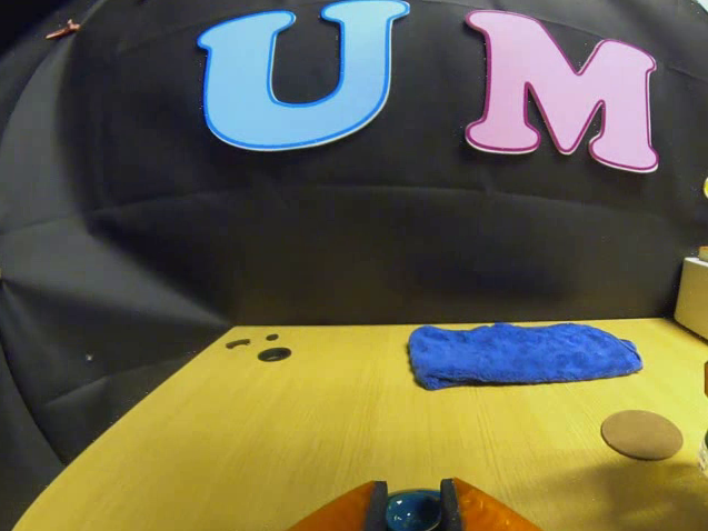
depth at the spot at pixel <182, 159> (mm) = 549
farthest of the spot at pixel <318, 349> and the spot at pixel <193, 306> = spot at pixel <193, 306>
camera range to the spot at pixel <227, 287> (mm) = 621
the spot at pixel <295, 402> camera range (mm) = 394
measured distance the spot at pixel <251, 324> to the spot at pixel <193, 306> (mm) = 125
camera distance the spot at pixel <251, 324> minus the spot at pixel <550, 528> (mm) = 501
